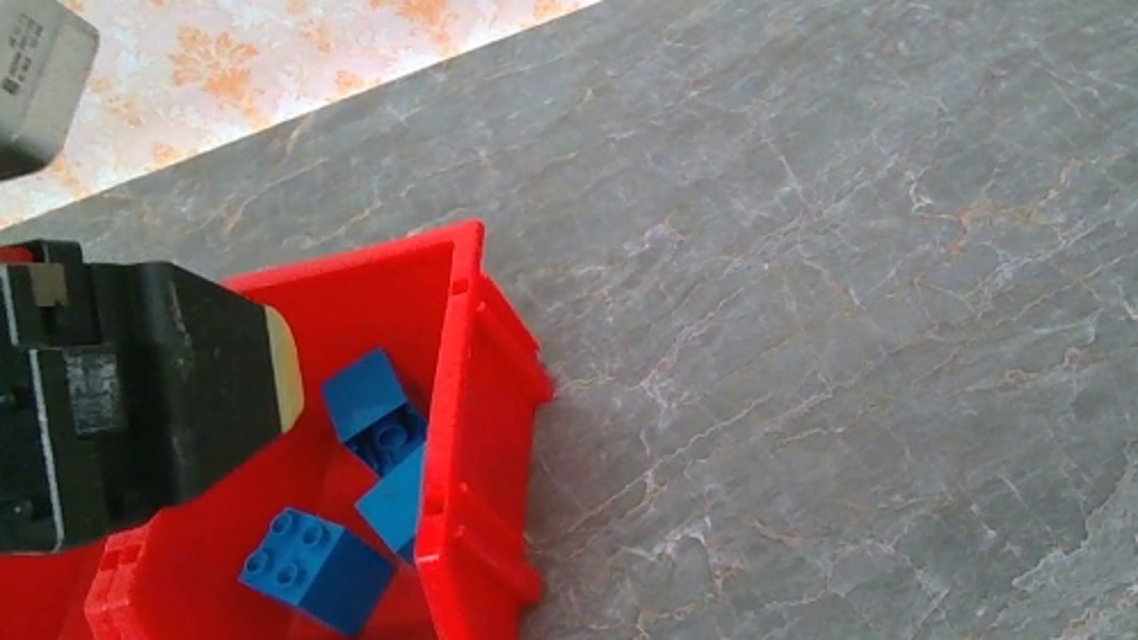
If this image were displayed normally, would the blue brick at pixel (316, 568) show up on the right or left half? left
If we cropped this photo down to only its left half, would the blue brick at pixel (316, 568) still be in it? yes
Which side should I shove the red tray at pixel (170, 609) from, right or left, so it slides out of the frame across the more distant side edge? left
